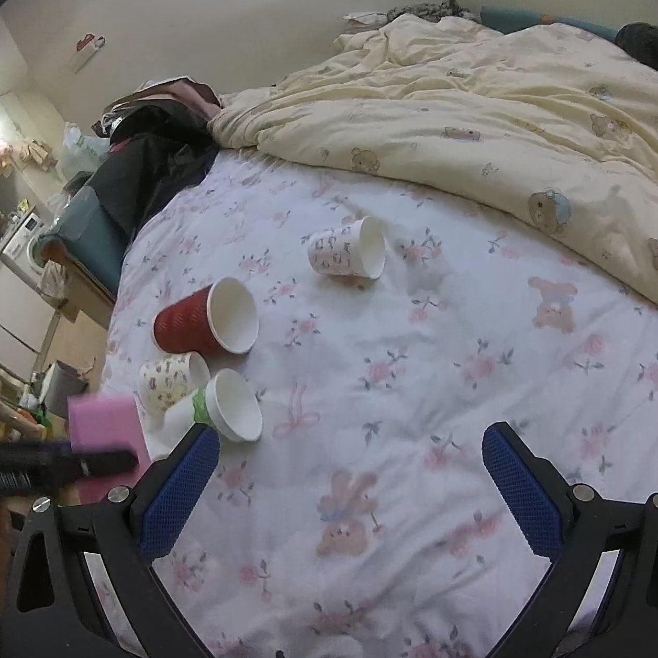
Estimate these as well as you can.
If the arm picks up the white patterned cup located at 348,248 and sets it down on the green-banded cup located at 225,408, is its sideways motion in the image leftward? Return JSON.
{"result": "yes"}

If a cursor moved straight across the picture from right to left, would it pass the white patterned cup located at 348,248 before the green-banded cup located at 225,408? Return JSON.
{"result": "yes"}

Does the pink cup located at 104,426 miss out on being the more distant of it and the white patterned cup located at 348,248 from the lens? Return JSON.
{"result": "yes"}

